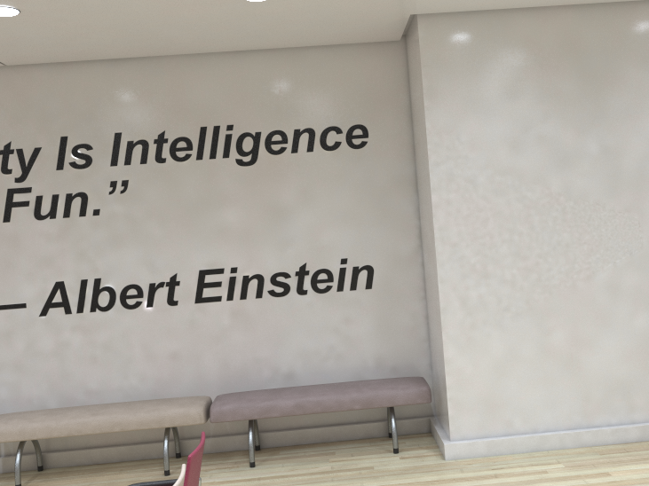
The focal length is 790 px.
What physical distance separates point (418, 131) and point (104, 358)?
3377mm

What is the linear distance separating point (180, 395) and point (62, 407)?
40.2 inches

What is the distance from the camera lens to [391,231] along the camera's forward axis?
23.0 ft

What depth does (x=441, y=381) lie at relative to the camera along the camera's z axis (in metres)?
6.45

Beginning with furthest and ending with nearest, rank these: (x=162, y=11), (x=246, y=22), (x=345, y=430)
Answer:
(x=345, y=430) > (x=246, y=22) > (x=162, y=11)

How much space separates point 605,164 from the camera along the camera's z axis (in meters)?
6.16

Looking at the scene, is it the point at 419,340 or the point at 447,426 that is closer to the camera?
the point at 447,426

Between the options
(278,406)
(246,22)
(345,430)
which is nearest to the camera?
(246,22)

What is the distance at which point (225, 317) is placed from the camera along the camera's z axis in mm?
7042

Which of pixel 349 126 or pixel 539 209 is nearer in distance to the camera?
pixel 539 209

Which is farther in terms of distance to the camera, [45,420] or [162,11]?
[45,420]

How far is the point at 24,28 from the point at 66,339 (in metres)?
2.69

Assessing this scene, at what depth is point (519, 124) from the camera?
616 centimetres

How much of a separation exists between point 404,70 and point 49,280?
11.9 ft

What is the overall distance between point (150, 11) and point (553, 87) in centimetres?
312

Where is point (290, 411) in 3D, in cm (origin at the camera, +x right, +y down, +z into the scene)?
(-27, 137, 648)

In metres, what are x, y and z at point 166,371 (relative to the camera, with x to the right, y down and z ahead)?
(-1.38, 1.13, 7.05)

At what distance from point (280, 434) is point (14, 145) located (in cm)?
343

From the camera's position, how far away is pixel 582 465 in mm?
5726

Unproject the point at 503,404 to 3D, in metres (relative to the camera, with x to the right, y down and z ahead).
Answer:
(1.42, 1.28, 6.20)

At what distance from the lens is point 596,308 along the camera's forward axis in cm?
618

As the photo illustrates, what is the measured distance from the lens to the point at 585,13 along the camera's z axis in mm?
6134

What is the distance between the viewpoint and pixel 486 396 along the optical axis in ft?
20.3
